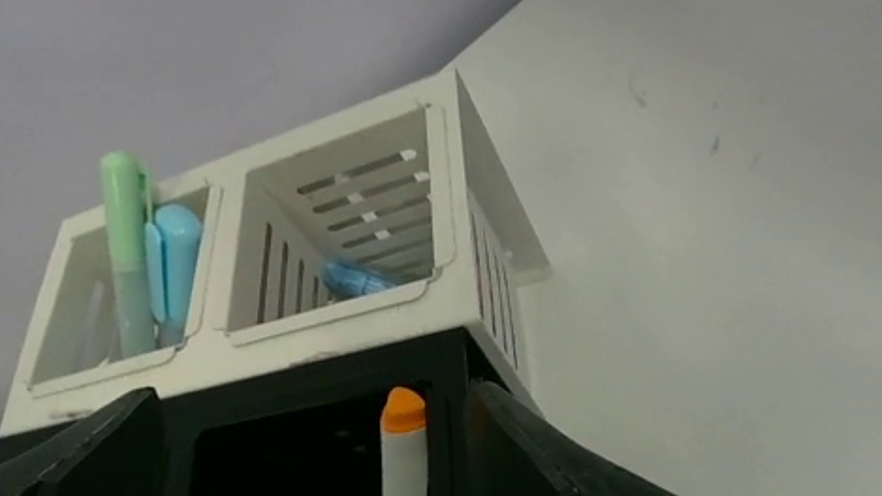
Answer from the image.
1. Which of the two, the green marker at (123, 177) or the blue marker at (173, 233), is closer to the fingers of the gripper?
The blue marker
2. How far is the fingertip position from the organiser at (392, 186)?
0.156 metres
